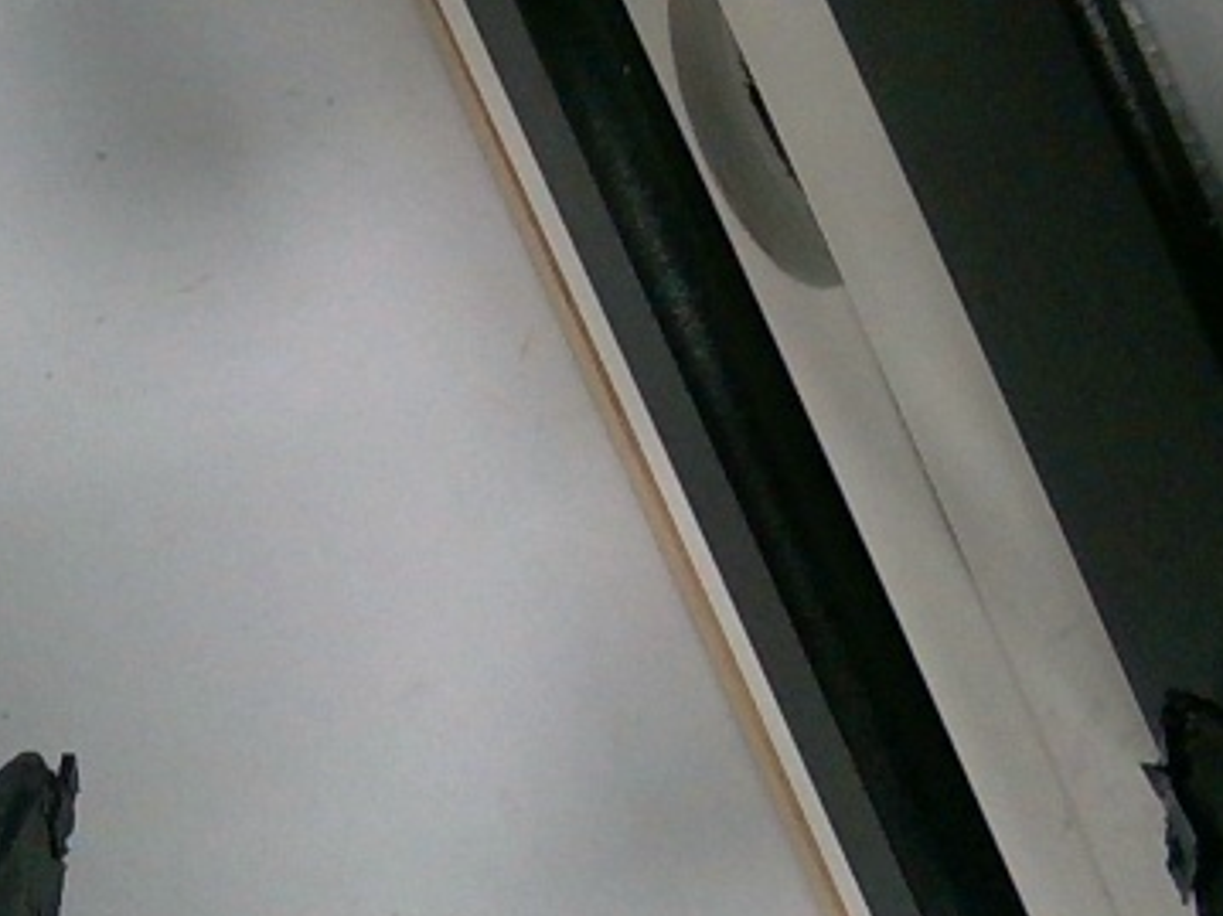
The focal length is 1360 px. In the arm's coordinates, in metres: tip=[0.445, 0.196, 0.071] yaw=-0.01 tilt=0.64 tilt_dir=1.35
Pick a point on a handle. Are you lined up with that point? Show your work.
Handle: at (775, 478)
Going straight down, the gripper lands at: (362, 658)
Offset right in the image ≈ 0.012 m
Offset up in the image ≈ 0.020 m
Image right, in the arm's axes = (cos(yaw), sin(yaw)) = (cos(-0.01), sin(-0.01)) = (1.000, -0.010)
Image up, in the arm's axes = (-sin(yaw), cos(yaw)) = (0.010, 1.000)
Move = offset right × image right + offset up × image up = 0.012 × (1.000, -0.010) + 0.020 × (0.010, 1.000) = (0.012, 0.020) m
New position = tip + move = (0.445, 0.196) + (0.012, 0.020) = (0.457, 0.216) m
Distance to move = √(0.012² + 0.020²) = 0.023 m
Lined up (within 0.02 m)? 0.023 ≥ 0.02, so no
